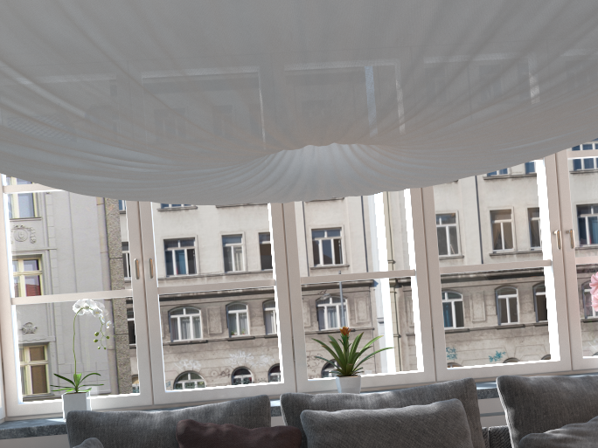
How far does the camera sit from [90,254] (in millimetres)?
59319

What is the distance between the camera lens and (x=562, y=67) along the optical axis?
1019 millimetres

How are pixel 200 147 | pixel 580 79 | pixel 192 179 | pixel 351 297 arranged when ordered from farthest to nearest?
pixel 351 297
pixel 192 179
pixel 200 147
pixel 580 79

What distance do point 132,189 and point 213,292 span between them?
58286mm

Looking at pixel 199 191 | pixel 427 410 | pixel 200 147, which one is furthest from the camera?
pixel 427 410

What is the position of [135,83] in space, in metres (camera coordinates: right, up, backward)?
(-0.20, 0.17, -0.95)

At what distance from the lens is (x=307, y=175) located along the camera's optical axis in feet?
5.10

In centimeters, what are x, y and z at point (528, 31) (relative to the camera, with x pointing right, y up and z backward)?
(26, 21, -92)

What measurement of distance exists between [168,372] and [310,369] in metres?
11.1

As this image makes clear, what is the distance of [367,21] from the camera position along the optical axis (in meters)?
0.86

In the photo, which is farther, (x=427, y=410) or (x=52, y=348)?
(x=52, y=348)

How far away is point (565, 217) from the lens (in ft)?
13.0

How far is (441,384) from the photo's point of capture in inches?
126

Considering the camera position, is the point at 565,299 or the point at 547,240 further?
the point at 547,240

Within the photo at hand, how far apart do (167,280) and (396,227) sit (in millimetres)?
18175

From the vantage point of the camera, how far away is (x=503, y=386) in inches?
127

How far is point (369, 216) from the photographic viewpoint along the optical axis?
57.5m

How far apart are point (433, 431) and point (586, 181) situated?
51341 mm

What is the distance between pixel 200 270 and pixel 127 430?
5707cm

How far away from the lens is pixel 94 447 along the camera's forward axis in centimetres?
279

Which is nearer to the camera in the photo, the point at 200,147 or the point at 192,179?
the point at 200,147

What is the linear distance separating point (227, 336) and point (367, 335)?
35.0ft

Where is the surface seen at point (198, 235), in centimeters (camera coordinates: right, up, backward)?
(-783, -88, -5986)
